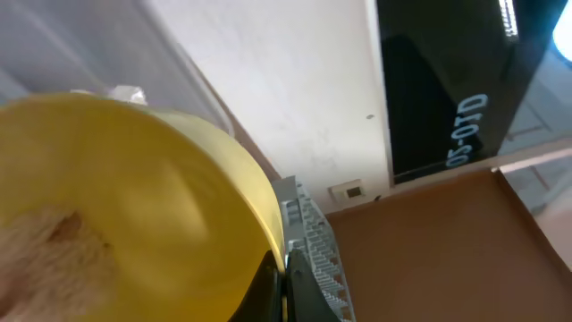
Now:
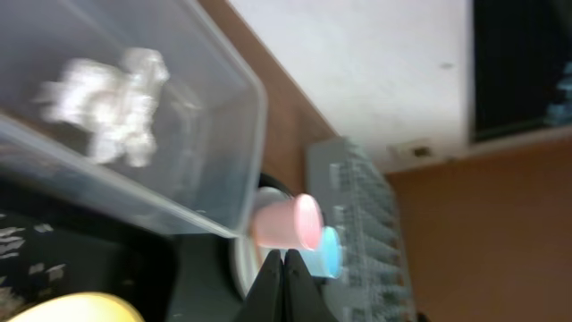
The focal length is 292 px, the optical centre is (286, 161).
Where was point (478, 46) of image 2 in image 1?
[392, 102]
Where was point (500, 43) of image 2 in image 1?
[407, 100]
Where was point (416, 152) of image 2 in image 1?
[349, 193]
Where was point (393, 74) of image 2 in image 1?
[329, 123]
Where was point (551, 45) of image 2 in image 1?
[441, 103]
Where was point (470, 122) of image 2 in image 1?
[391, 165]
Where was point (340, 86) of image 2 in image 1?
[284, 132]
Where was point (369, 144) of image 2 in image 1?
[309, 186]
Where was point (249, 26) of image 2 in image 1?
[205, 76]
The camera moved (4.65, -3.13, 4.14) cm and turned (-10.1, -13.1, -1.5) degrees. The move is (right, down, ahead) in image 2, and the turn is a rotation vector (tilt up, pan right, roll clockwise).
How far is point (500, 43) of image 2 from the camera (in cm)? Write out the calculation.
Match in image 1: (407, 100)
Lens distortion: small
With the camera's turn undone = (407, 100) rotated by (10.1, 13.1, 1.5) degrees = (509, 35)
Shift in x = 509 − 500 = 9 px, too small to triangulate
Depth by eye ≈ 62.2 cm
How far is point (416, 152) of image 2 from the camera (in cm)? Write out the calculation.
Match in image 1: (349, 193)
Lens distortion: small
With the camera's turn undone = (349, 193) rotated by (10.1, 13.1, 1.5) degrees = (423, 144)
Shift in y = 144 − 152 = -8 px, too small to triangulate
Depth by eye ≈ 105.9 cm
